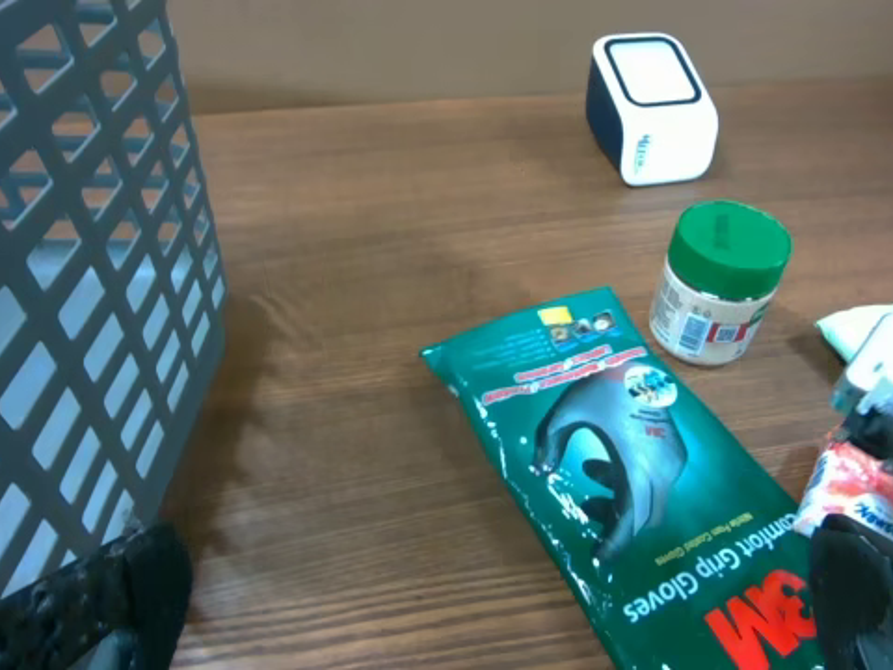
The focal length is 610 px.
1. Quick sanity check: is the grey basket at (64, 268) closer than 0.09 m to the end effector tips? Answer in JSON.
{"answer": false}
